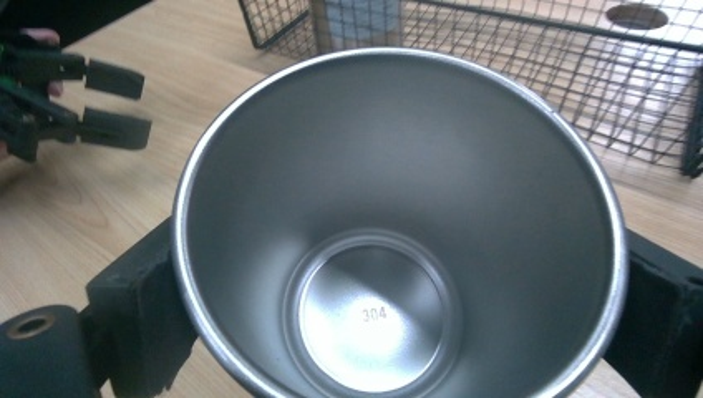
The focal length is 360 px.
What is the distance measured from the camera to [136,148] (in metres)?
0.259

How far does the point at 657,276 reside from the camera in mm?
62

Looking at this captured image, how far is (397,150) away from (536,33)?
322mm

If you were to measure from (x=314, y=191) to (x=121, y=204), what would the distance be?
23.3cm

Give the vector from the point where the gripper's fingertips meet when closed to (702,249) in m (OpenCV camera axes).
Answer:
(0.181, 0.019, 0.080)

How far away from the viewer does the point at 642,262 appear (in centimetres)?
6.5

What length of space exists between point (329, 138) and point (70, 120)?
0.216m

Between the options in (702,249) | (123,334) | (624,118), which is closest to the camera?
(123,334)

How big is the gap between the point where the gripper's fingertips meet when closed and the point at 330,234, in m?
0.015

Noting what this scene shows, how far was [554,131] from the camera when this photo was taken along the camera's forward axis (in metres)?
0.077

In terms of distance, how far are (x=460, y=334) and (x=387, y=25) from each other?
278mm

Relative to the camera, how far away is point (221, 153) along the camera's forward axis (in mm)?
77

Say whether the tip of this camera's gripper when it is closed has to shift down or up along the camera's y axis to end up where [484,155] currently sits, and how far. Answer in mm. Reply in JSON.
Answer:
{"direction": "up", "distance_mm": 19}

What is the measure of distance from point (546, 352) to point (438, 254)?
0.144 ft

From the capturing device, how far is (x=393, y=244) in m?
0.117

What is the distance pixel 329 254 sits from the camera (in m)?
0.116

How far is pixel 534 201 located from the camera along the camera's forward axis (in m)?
0.083

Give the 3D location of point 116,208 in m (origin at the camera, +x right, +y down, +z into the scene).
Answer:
(-0.174, 0.006, 0.267)

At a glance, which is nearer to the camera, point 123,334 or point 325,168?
point 123,334

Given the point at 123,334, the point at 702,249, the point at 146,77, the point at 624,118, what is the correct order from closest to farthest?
the point at 123,334
the point at 702,249
the point at 624,118
the point at 146,77

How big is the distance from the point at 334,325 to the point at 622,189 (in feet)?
0.704

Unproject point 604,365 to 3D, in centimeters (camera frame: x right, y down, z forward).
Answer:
(11.8, 7.7, 16.6)

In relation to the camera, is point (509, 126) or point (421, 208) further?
point (421, 208)

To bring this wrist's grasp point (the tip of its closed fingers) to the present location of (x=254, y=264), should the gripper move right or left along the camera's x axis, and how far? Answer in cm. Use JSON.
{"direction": "left", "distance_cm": 3.3}

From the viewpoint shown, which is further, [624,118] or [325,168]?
[624,118]

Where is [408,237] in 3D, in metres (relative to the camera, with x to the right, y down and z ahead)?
(0.019, 0.012, 0.114)

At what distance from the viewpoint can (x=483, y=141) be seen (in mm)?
89
